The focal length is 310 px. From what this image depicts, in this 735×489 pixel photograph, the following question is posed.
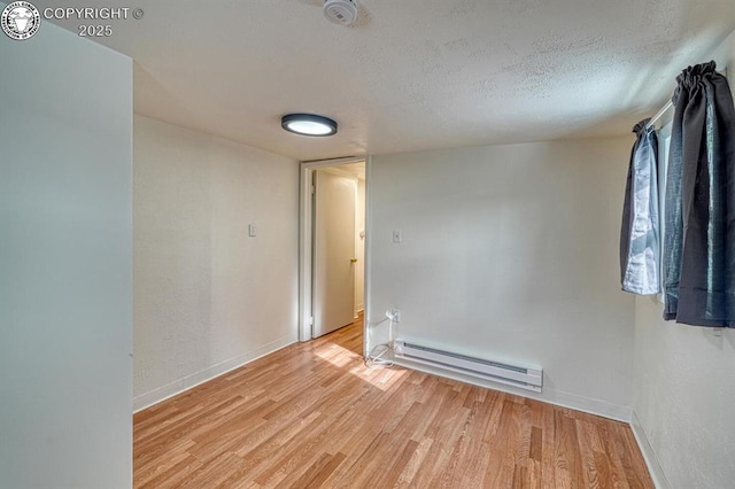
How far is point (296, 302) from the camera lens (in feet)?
12.1

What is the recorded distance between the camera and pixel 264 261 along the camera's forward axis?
323 centimetres

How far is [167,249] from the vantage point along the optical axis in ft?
7.82

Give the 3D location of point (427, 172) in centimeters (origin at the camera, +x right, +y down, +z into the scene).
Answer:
(57, -68, 297)

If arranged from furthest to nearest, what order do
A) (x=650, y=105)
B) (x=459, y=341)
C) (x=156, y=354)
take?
(x=459, y=341) → (x=156, y=354) → (x=650, y=105)

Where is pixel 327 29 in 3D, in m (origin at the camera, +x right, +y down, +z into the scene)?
(-0.14, -0.78, 1.13)

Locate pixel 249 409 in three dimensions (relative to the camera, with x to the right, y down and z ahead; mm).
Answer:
(-874, 1224, 2330)

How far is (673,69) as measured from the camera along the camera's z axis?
139 centimetres

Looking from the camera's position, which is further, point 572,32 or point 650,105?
point 650,105

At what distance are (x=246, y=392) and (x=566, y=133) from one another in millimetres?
3169

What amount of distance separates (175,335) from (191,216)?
0.95m

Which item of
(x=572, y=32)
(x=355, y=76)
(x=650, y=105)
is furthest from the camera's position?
(x=650, y=105)

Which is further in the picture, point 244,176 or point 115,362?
point 244,176

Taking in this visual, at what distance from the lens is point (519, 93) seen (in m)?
1.65

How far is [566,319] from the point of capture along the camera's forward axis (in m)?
2.45

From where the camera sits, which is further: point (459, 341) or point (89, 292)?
point (459, 341)

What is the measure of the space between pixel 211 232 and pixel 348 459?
203cm

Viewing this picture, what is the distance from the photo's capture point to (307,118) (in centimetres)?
197

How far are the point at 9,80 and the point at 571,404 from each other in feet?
11.8

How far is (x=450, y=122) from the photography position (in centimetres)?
211

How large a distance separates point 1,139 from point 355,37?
4.10 feet

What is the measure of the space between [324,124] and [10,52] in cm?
136

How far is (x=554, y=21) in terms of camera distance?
1074 mm
